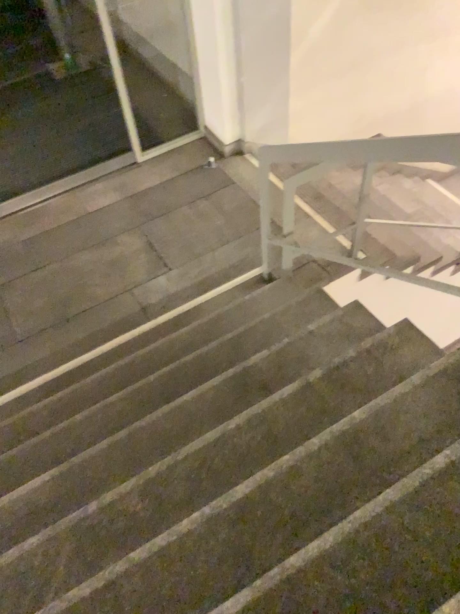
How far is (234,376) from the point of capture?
235 cm

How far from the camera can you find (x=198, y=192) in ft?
13.6

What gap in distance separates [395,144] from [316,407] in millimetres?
983

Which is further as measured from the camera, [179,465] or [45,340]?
[45,340]

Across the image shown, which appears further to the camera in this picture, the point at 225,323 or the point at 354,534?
the point at 225,323

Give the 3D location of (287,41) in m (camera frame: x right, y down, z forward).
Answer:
(0.44, -1.95, 3.83)

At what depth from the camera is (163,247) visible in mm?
3754

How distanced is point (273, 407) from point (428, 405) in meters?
0.56

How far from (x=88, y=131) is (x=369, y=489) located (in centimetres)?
440

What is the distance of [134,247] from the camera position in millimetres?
3781

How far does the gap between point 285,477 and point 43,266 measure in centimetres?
273

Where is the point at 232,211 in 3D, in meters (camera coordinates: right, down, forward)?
(0.03, -0.69, 3.95)

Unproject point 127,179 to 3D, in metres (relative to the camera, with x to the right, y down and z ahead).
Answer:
(-0.86, -1.02, 4.29)

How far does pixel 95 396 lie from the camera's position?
8.51 ft

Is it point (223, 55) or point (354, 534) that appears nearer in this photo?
point (354, 534)

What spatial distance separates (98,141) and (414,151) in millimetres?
3819

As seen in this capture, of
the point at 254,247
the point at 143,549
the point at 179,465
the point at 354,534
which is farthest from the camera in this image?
the point at 254,247

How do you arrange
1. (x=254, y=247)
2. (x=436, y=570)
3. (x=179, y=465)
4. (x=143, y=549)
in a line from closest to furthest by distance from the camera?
(x=436, y=570) < (x=143, y=549) < (x=179, y=465) < (x=254, y=247)

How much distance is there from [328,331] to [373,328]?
221 mm

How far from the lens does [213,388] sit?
232cm

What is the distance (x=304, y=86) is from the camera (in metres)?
4.28

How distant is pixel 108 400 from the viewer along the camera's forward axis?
2.51 metres

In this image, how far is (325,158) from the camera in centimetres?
203
